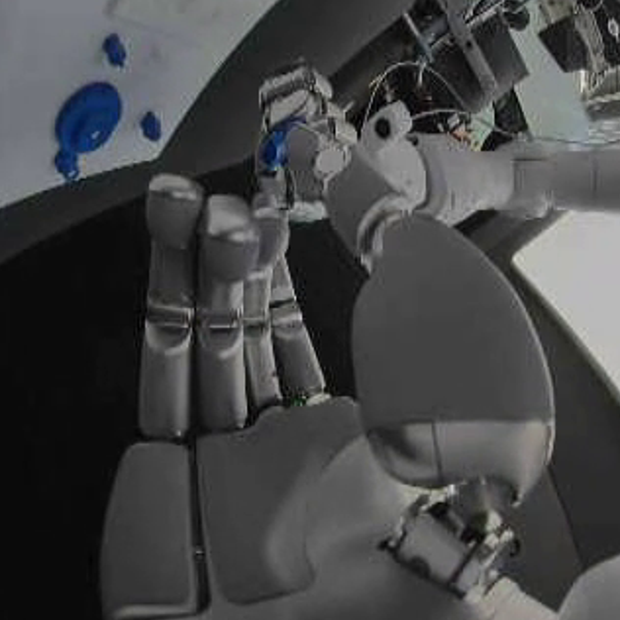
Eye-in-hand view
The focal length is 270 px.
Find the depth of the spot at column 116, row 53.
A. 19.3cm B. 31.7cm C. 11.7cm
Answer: C. 11.7cm
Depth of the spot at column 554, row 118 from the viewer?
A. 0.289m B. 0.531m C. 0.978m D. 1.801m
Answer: D. 1.801m
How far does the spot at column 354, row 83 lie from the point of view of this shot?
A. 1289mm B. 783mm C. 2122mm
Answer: A. 1289mm
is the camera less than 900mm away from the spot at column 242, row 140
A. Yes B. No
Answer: A. Yes
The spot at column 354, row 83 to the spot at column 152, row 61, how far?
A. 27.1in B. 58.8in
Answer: B. 58.8in
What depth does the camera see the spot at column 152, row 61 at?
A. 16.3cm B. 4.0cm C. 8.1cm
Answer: A. 16.3cm
